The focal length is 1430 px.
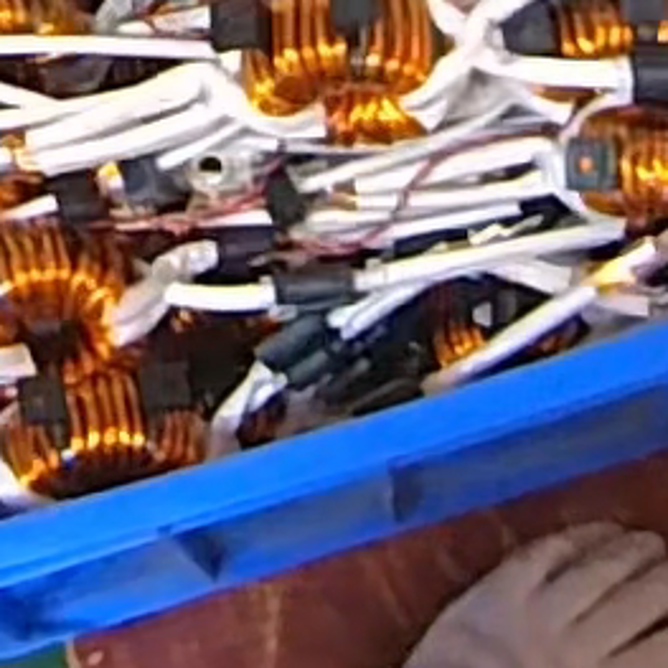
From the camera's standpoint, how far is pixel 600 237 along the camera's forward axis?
0.586 m

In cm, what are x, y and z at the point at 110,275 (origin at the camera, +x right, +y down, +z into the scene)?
(-8.9, -2.3, 58.6)

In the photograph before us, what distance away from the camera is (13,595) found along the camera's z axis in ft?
2.264

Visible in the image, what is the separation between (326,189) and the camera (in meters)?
0.604

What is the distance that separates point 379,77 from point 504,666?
0.281 meters

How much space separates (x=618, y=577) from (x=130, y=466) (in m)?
0.254

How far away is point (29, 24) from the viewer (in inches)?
23.97

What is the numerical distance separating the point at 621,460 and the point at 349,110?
23.3 centimetres

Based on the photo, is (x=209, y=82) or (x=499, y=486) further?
(x=499, y=486)

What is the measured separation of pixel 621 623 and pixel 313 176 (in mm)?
261

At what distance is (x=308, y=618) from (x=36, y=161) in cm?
26.5

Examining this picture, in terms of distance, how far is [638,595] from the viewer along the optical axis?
26.84 inches

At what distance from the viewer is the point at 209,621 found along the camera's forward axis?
27.76 inches

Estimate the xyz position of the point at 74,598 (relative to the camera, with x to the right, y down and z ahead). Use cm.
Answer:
(-12.3, 12.7, 69.2)

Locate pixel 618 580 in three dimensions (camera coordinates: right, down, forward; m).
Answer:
(0.138, 0.120, 0.684)

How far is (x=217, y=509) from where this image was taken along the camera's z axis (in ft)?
1.840

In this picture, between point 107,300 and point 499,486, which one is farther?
point 499,486

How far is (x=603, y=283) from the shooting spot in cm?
55.5

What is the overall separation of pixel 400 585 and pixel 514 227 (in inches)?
8.19

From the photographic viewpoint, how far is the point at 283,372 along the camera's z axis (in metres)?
0.611
